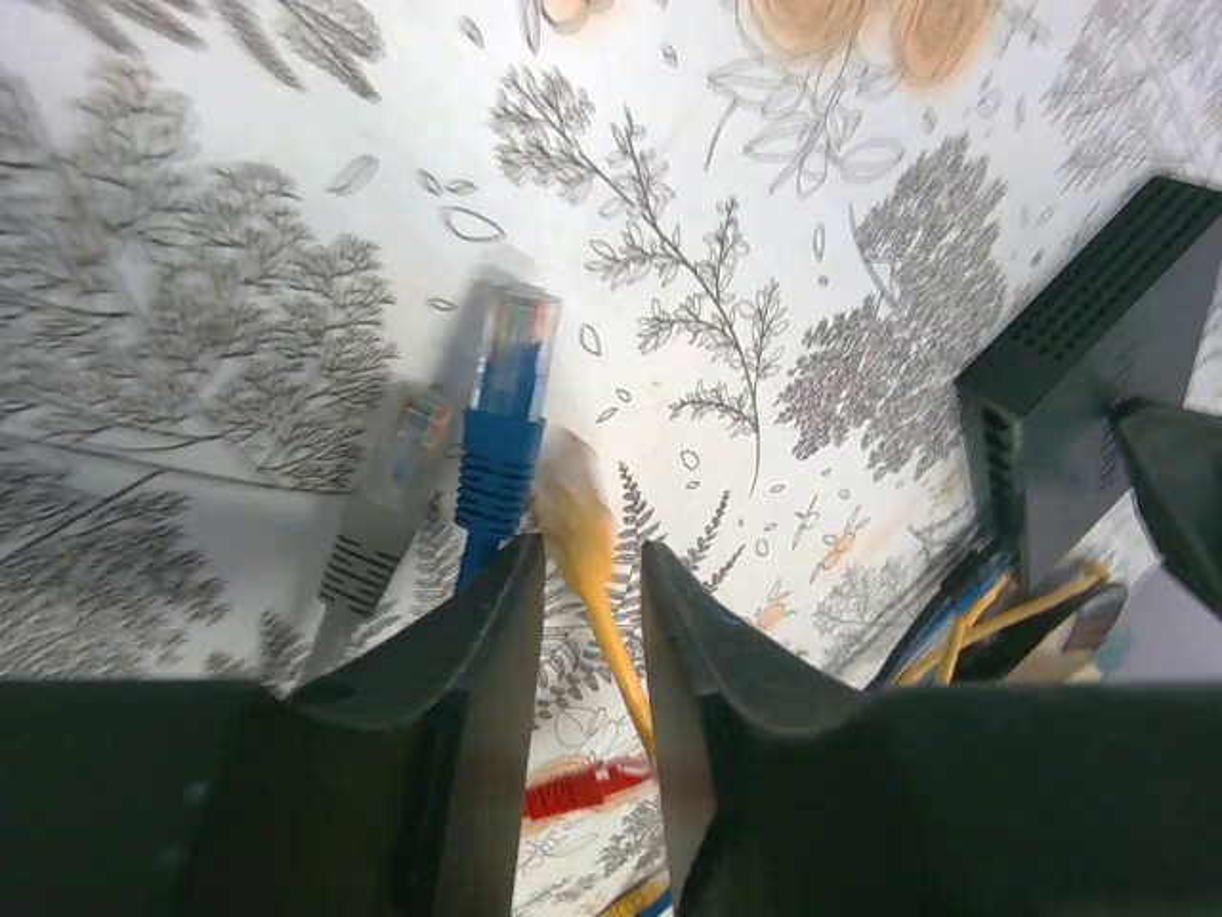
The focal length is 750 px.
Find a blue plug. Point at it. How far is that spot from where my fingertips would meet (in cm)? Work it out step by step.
Where the fingertips would meet: pixel (588, 556), depth ≈ 14.9 cm
Blue plug: pixel (503, 425), depth ≈ 13.3 cm
Forward = object depth - fingertip depth = 13.3 - 14.9 = -1.6 cm
Right of the fingertips ≈ -1.5 cm
Down from the fingertips ≈ -2.5 cm
Total distance = √(forward² + right² + down²) = √((-1.6)² + (-1.5)² + (-2.5)²) = 3.3 cm
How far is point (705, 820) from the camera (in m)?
0.065
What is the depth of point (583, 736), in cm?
23.3
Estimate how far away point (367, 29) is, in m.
0.098
